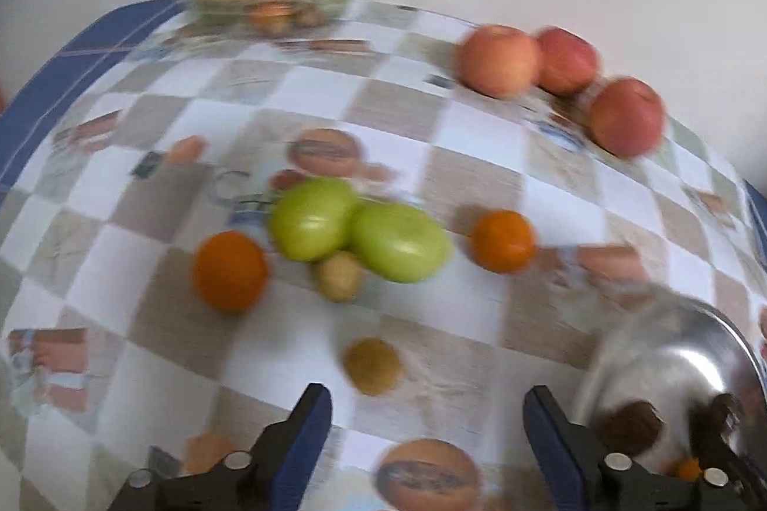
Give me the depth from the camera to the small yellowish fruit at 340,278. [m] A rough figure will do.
0.17
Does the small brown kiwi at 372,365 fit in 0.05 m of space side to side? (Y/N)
Y
